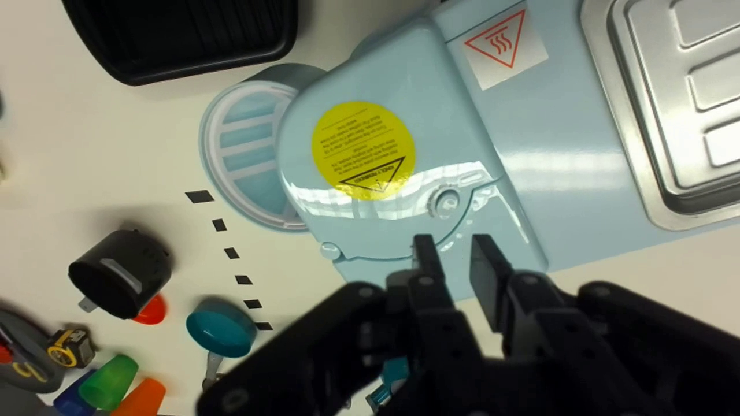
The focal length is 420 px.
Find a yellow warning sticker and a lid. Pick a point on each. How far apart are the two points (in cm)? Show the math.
Yellow warning sticker: at (364, 151), depth ≈ 25.3 cm
Lid: at (436, 136), depth ≈ 23.8 cm
Offset in the image plane ≈ 4.1 cm
Depth offset = 25.3 − 23.8 = 1.5 cm
Distance = √(offset in the image plane² + depth offset²) = √(4.1² + 1.5²) = 4.4 cm
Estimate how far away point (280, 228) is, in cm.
32.1
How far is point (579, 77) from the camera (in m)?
0.211
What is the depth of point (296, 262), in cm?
60.5
